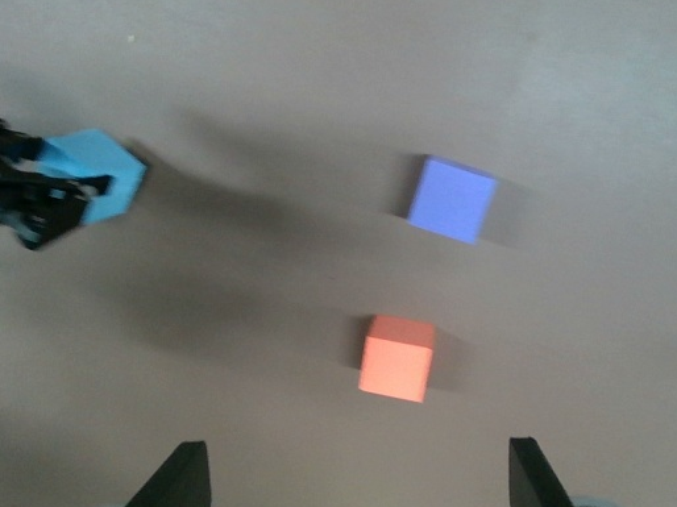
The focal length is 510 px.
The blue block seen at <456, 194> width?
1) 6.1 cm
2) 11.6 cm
1
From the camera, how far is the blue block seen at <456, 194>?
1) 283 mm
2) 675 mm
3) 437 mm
3
